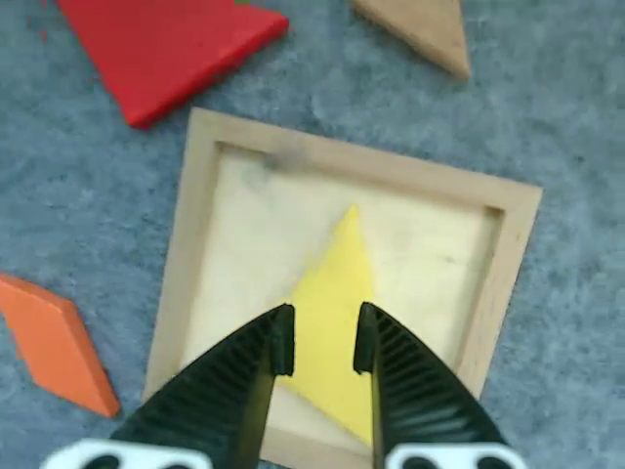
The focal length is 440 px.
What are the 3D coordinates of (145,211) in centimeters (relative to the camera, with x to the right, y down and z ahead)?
(-7.0, -0.9, 17.3)

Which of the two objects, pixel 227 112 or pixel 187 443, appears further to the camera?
pixel 227 112

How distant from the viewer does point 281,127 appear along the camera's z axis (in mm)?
161

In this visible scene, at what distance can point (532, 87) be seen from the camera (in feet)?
0.483

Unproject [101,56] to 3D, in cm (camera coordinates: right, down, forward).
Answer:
(-8.0, -6.4, 15.8)

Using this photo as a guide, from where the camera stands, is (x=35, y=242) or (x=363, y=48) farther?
(x=35, y=242)

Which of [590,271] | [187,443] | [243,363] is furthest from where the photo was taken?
[590,271]

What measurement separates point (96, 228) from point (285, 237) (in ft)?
0.256

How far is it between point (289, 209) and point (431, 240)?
0.172ft

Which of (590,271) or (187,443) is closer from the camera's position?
(187,443)

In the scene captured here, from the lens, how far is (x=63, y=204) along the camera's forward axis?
178 mm

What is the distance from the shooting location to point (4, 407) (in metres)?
0.194

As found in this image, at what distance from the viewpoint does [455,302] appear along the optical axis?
0.514 ft

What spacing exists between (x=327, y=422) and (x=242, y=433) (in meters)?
0.097

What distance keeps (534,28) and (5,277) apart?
0.220 metres

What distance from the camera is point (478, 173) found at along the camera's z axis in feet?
0.474

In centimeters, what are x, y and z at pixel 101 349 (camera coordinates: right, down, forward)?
(-9.2, 4.7, 18.3)

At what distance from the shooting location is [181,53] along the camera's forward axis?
15.4cm

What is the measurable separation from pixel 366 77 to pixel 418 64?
0.059 ft

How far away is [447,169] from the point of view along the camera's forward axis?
14.6cm

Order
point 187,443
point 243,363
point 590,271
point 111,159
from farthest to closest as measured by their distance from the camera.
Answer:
point 111,159
point 590,271
point 243,363
point 187,443

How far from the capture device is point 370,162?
5.88 inches

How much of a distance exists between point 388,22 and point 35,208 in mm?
155
